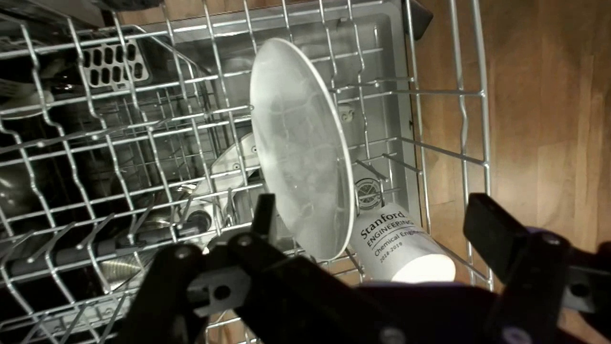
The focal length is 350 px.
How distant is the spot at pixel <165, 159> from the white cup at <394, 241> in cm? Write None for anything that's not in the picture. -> 58.2cm
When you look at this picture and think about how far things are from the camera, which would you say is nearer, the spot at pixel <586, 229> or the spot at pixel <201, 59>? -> The spot at pixel <201, 59>
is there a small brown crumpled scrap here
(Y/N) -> N
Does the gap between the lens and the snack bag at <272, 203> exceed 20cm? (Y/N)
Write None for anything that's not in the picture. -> None
